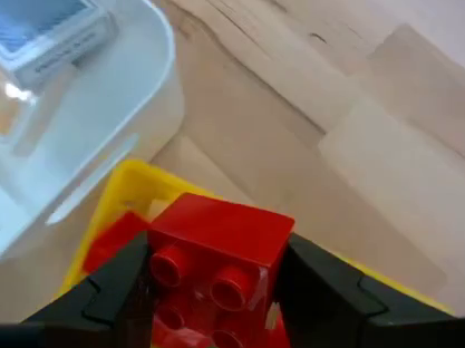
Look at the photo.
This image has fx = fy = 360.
Taking max over x of the image's centre point and the yellow basket at column 141, row 185, which would be picked, the centre or the object?
A: the object
B: the centre
Answer:
B
Imagine wiping the image blank with a sideways stroke beginning at the left border. Does the yellow basket at column 141, row 185 vanish ahead of the centre point?
A: no
B: yes
Answer:
B
